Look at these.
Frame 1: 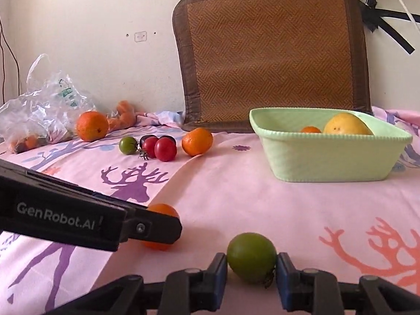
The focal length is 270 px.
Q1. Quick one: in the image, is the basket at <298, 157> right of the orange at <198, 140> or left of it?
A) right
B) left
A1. A) right

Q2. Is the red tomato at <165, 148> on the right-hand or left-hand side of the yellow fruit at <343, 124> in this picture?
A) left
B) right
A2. A) left

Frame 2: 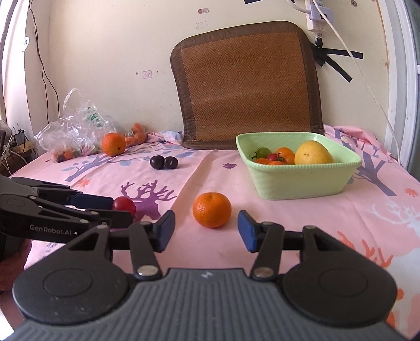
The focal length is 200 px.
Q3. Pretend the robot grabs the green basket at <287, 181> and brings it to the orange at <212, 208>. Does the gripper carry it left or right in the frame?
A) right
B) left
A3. B) left

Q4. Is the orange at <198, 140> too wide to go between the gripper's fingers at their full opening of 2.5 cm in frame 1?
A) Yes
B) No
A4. A) Yes

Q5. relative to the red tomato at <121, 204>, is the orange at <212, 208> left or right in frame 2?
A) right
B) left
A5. A) right

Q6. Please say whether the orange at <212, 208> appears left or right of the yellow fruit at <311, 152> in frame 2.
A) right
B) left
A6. B) left

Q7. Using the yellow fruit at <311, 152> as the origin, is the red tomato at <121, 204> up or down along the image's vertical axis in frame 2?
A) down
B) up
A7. A) down

